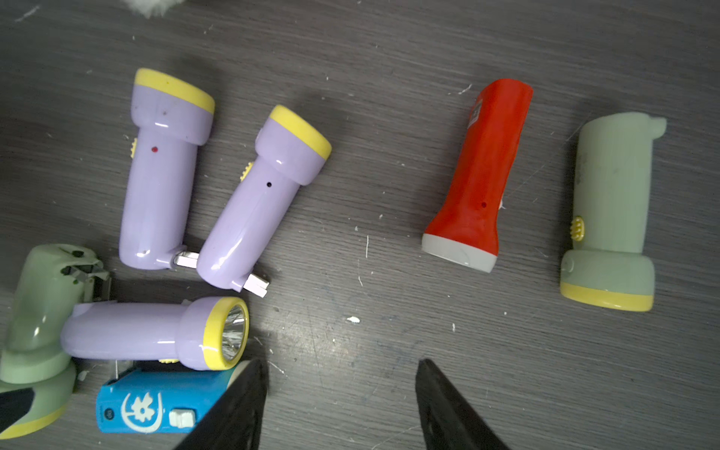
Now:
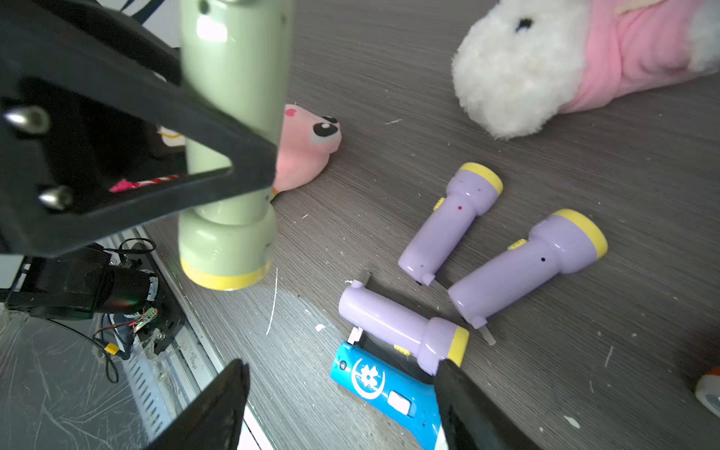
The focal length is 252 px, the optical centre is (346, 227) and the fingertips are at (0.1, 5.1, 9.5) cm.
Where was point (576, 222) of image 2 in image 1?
[286, 122]
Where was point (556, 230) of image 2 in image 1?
[271, 140]
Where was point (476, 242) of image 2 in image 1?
[220, 179]
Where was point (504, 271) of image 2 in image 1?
[239, 216]
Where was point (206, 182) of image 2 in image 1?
out of view
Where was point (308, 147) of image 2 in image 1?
out of view
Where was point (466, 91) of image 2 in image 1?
out of view
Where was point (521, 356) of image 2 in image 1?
[301, 285]
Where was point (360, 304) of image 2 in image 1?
[96, 334]
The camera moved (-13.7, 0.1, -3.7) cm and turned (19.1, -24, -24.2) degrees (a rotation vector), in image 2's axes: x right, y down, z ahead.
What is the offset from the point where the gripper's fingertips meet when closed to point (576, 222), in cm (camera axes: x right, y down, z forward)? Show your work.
In image 1: (286, 122)
Lens distortion: small
Without the rotation = (286, 122) rotated by (-19.1, 24, 24.2) degrees = (420, 217)
Shift in x = 420 - 576 = -156 px
Pixels from centre = 420 - 346 = 74 px
Depth = (focal length * move right - pixels from centre * move ahead) / shift = (252 * (-13.7) - 74 * (-3.7)) / (-156) = (-3452.4 - (-273.8)) / (-156) = -3178.6 / (-156) = 20.4 cm
Right of the camera = (x - centre x) * depth / focal length = (576 - 346) * 20.4 / 252 = 18.6 cm
Down from the camera = (y - centre y) * depth / focal length = (222 - 227) * 20.4 / 252 = -0.4 cm
Offset = (right, down, depth) - fingertips = (18.6, -0.4, 20.4) - (0.1, 5.1, 9.5) = (18.5, -5.5, 10.9) cm
Between the fingers? no
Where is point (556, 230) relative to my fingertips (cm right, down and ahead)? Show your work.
In image 1: (271, 140)
Lens distortion: small
Without the rotation = (271, 140) rotated by (-19.1, 24, 24.2) degrees = (400, 227)
Shift in x = 400 - 556 = -156 px
Pixels from centre = 400 - 346 = 54 px
Depth = (focal length * move right - pixels from centre * move ahead) / shift = (252 * (-13.7) - 54 * (-3.7)) / (-156) = (-3452.4 - (-199.8)) / (-156) = -3252.6 / (-156) = 20.8 cm
Right of the camera = (x - centre x) * depth / focal length = (556 - 346) * 20.8 / 252 = 17.3 cm
Down from the camera = (y - centre y) * depth / focal length = (230 - 227) * 20.8 / 252 = 0.2 cm
Offset = (right, down, depth) - fingertips = (17.3, 0.2, 20.8) - (0.1, 5.1, 9.5) = (17.2, -4.9, 11.3) cm
Between the fingers? no
